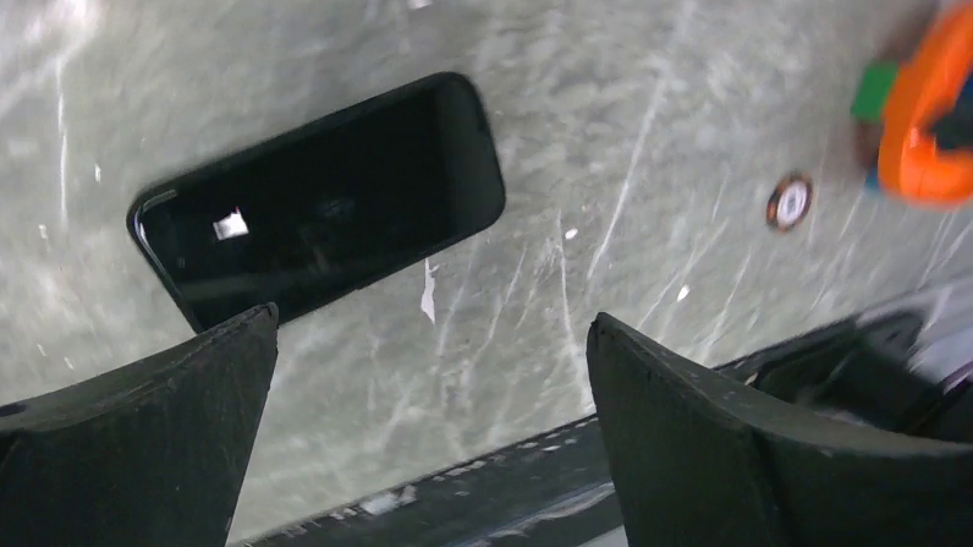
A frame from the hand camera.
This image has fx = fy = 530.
From the wrist camera view, how far is the marble from the fingertips? Report lengths in meters. 0.209
how much do we shift the wrist sideways to center the fingers on the phone
Report lengths in meters. Use signs: + is right. -0.063
Give me the depth of the phone. Report lengths in meters. 0.225
